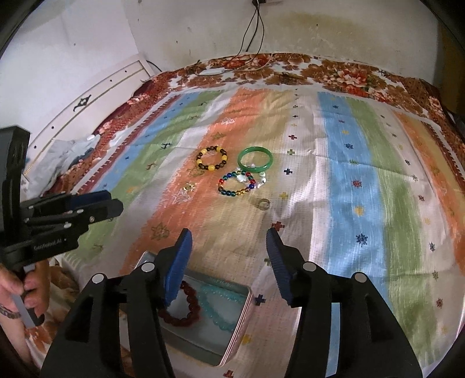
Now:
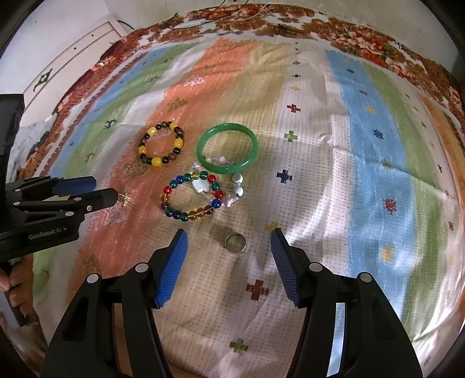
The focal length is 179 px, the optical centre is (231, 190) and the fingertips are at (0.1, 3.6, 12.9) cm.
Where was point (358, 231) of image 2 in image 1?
[335, 197]
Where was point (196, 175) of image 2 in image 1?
[239, 172]
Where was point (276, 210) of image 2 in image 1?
[284, 187]
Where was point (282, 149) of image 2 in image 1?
[286, 159]
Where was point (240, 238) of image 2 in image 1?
[266, 202]
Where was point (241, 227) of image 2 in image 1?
[266, 197]
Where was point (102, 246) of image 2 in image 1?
[171, 216]
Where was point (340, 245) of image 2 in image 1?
[324, 204]
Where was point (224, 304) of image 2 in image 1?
[259, 236]
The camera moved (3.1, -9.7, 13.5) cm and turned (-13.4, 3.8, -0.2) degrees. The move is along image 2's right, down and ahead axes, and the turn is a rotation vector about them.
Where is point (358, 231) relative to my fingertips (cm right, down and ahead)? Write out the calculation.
Same point in image 1: (335, 197)
Lens distortion: too large to triangulate
Depth ≈ 14.9 cm
Right of the camera ≈ 13.2 cm
Down from the camera ≈ 4.2 cm
Offset = (right, down, depth) - fingertips = (13.2, 4.2, 14.9) - (0.1, 3.6, 12.9) = (13.1, 0.6, 2.0) cm
Between the fingers? no
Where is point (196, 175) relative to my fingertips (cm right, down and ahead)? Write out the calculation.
Same point in image 1: (239, 172)
Lens distortion: small
Without the rotation = (239, 172) rotated by (13.4, -3.8, 0.2) degrees = (227, 128)
Disparity in y = 128 - 175 = -47 px
Pixels from centre = 128 - 190 = -62 px
Depth = (focal length · move down - pixels from centre · move ahead) / disparity = (179 · (-9.7) - (-62) · 13.5) / (-47) = (-1736.3 - (-837)) / (-47) = -899.3 / (-47) = 19.1 cm
Right of the camera = (x - centre x) · depth / focal length = (196 - 231) · 19.1 / 179 = -3.7 cm
Down from the camera = (y - centre y) · depth / focal length = (175 - 190) · 19.1 / 179 = -1.6 cm
Offset = (right, down, depth) - fingertips = (-3.7, -1.6, 19.1) - (0.1, 3.6, 12.9) = (-3.8, -5.2, 6.2) cm
Between the fingers? no
